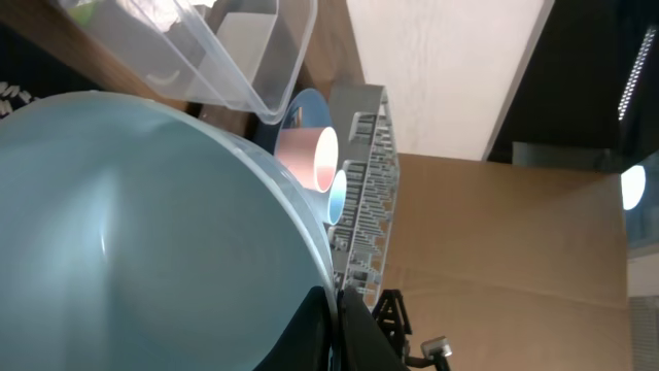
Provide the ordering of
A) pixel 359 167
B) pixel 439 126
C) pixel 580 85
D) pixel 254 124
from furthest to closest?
pixel 439 126 → pixel 580 85 → pixel 359 167 → pixel 254 124

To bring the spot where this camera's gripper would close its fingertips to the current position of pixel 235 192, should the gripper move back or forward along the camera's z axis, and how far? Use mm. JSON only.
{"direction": "forward", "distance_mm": 20}

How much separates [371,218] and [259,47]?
66.1cm

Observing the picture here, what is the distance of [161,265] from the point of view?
5.38 inches

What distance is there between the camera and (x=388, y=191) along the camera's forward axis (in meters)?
0.994

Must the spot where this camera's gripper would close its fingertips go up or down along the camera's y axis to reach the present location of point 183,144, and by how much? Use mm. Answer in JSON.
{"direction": "up", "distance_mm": 48}

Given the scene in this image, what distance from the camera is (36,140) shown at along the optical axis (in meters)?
0.092

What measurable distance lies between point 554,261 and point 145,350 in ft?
4.080

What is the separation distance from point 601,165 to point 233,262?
1389 mm

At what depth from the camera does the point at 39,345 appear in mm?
114

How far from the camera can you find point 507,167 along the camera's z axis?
1190 mm

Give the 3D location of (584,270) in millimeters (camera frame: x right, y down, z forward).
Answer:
(798, 266, 1047)

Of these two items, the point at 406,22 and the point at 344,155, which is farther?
the point at 406,22

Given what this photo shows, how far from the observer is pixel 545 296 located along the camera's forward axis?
41.33 inches

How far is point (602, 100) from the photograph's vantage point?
854 mm

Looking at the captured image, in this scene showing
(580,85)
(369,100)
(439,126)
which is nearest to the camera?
(369,100)

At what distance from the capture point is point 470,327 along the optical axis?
106.9 centimetres

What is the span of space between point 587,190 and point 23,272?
1.393m

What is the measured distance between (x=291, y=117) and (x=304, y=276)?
38.2 cm

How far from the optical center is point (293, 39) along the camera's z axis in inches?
10.84

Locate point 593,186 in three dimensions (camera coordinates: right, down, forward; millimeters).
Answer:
(882, -1, 1117)

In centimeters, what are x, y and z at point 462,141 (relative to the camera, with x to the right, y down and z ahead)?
(41.8, -14.3, 106.9)

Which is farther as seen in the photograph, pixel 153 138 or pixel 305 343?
pixel 153 138

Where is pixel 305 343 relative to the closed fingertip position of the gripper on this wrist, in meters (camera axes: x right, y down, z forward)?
(-0.004, -0.003, -0.031)

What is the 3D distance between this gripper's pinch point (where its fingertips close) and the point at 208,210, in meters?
0.059

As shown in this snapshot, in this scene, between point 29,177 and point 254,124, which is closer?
point 29,177

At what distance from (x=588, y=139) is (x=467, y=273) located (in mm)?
567
